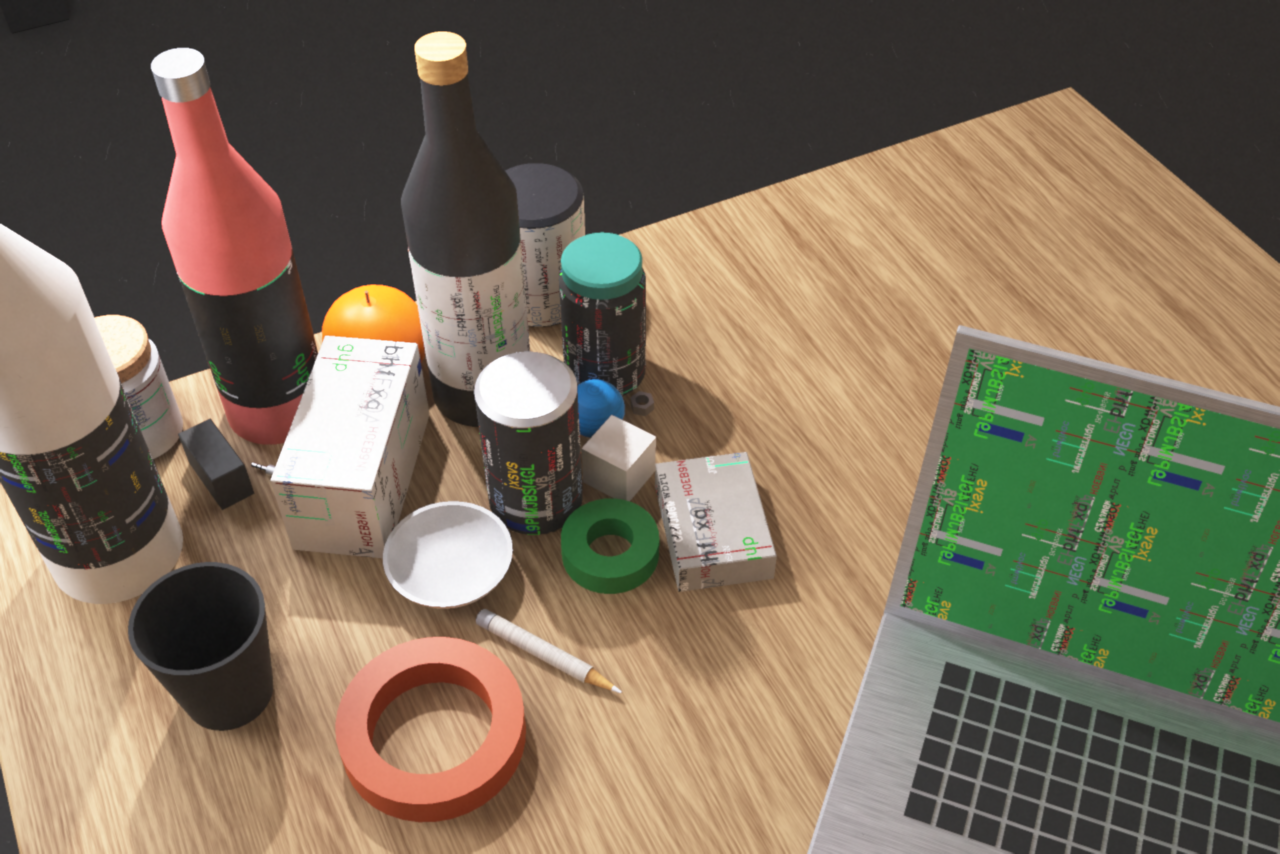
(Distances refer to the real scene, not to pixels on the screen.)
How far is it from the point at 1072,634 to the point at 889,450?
206 mm

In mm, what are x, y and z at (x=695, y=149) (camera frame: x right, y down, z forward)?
(99, -494, 2471)

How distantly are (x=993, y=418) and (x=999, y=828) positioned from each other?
0.239 meters

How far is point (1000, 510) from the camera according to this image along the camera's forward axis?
0.831 m

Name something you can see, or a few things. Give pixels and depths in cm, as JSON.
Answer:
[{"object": "box", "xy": [352, 447], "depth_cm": 91.3}, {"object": "bowl", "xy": [447, 554], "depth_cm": 94.5}]

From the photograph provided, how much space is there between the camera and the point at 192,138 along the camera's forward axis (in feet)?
2.741

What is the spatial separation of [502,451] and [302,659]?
186mm

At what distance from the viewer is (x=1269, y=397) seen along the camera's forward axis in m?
1.046

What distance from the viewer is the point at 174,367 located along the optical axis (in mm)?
2118

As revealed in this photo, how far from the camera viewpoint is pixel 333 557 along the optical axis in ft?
3.112

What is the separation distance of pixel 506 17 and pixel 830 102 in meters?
0.677

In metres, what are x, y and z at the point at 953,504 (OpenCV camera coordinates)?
(0.190, 0.047, 0.841)

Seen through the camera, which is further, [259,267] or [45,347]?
[259,267]

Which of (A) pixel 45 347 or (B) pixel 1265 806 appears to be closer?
(A) pixel 45 347

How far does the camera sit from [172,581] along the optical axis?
0.837 m

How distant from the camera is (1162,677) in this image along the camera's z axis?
0.855 m

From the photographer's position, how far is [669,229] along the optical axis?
1172mm

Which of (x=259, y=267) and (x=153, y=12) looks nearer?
(x=259, y=267)
